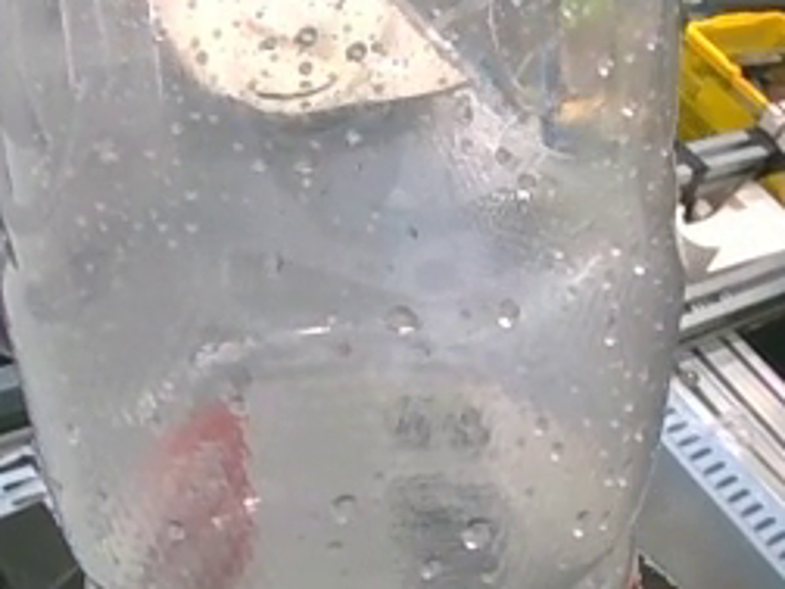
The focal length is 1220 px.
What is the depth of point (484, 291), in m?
0.084
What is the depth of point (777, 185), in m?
0.940
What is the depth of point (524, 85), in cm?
8.3
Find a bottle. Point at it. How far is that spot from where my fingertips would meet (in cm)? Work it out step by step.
Where the fingertips would meet: at (375, 543), depth ≈ 14.9 cm
Bottle: at (319, 266), depth ≈ 8.1 cm
Ahead = object depth − fingertip depth = 8.1 − 14.9 = -6.8 cm
Right of the fingertips ≈ -0.3 cm
Down from the fingertips ≈ -2.6 cm
Total distance = √(ahead² + right² + down²) = √((-6.8)² + (-0.3)² + (-2.6)²) = 7.3 cm
